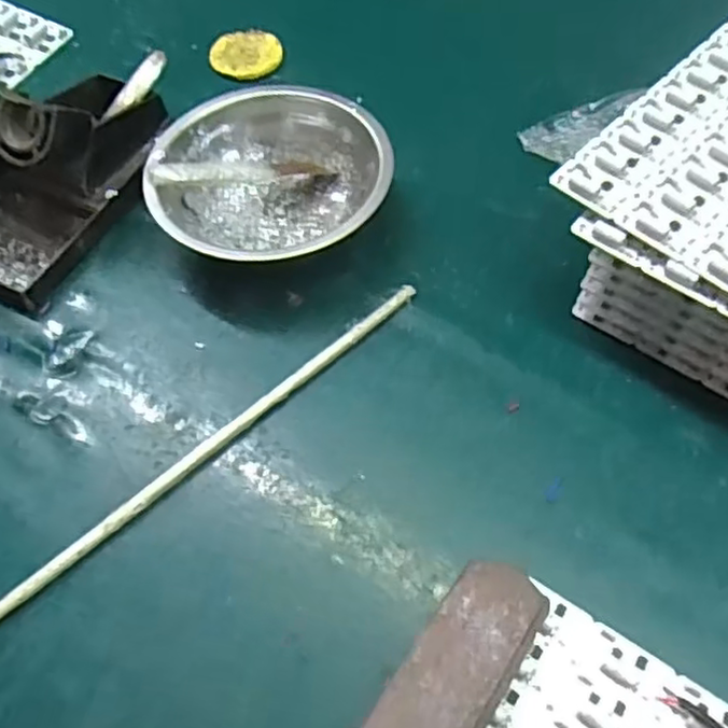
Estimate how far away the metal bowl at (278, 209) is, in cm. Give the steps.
Edges: (141, 175), (394, 175)
Actual size ≈ 14.0 cm
Apparent size = 394 - 141 = 253 px
Focal length ≈ 730 px
Distance from the camera = focal length · actual size / apparent size = 730 · 14.0 / 253 = 40.4 cm
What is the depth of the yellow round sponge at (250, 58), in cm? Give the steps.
Edges: (208, 55), (284, 55)
Actual size ≈ 5.1 cm
Apparent size = 284 - 208 = 76 px
Distance from the camera = focal length · actual size / apparent size = 730 · 5.1 / 76 = 49.0 cm
